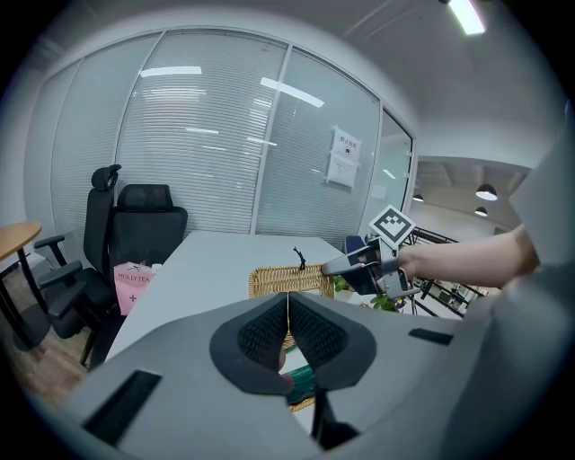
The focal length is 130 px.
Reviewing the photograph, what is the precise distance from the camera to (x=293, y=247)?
85.5 cm

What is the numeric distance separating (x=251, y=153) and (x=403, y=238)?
920 mm

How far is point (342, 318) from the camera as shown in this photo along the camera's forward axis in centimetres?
6.4

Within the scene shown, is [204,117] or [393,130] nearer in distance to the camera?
[204,117]

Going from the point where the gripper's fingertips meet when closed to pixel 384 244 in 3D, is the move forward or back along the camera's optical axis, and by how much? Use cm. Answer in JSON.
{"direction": "forward", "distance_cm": 9.5}

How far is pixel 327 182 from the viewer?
1.064 m

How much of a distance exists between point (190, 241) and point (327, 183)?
1.059 metres

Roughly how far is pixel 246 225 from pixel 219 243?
0.272 metres

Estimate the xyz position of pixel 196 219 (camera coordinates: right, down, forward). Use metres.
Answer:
(-0.602, -0.060, 0.802)

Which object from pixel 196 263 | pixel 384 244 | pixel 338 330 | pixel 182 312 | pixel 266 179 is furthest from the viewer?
pixel 266 179

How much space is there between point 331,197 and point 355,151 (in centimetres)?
50.5

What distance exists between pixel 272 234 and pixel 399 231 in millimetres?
886

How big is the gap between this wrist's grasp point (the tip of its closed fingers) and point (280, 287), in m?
0.129

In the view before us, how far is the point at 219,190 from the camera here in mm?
809

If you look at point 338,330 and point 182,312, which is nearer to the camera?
point 338,330

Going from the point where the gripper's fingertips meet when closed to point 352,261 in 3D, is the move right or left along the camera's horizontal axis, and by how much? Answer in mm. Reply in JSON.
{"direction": "right", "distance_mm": 111}

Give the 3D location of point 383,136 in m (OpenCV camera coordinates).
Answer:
(1.117, -1.081, 1.199)

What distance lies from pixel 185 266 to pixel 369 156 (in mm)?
1657

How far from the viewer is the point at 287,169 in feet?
3.056

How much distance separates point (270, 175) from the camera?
0.905m

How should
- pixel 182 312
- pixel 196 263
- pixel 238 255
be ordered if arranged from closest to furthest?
pixel 182 312 → pixel 196 263 → pixel 238 255

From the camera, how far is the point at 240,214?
0.899 m

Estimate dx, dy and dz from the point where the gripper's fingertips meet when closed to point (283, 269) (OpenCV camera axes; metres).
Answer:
(-0.014, 0.020, 0.123)

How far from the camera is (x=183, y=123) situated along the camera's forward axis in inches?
23.52

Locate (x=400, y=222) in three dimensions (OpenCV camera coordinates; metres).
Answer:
(0.205, -0.012, 0.205)

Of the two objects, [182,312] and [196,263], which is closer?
[182,312]

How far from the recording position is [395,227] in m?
0.205
